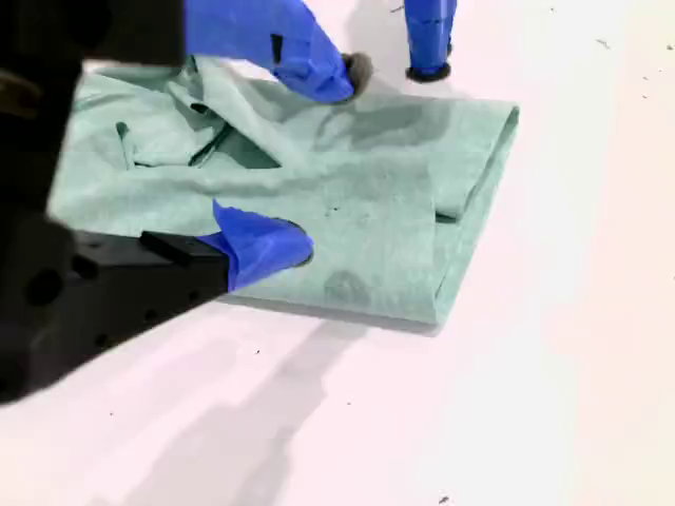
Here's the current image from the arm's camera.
With the point at (148,426) as zero, what's the depth of the point at (252,305)? No need to be exact. Answer in a sentence.
Answer:
I'd say 0.03 meters.
Along the viewing direction, how far away is the point at (187,322)? No need to be exact. Tell me briefly.
Answer:
Estimated at 0.19 meters.
How much distance separates the camera from the point at (214,310)? No need to be exact. Tell me briefly.
Answer:
Roughly 0.19 meters.
